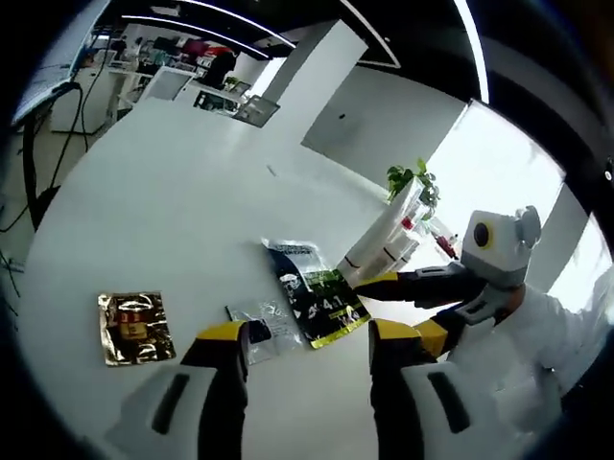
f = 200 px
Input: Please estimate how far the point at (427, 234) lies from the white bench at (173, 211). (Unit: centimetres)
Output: 149.6 cm.
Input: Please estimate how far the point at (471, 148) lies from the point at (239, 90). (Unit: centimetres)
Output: 383.8 cm.
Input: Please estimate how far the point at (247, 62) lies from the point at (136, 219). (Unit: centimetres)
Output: 643.9 cm.
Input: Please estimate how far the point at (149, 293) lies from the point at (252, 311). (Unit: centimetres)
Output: 10.3 cm.
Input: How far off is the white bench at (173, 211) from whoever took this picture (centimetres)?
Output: 21.7 cm.
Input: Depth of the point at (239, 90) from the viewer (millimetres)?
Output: 2862 mm.
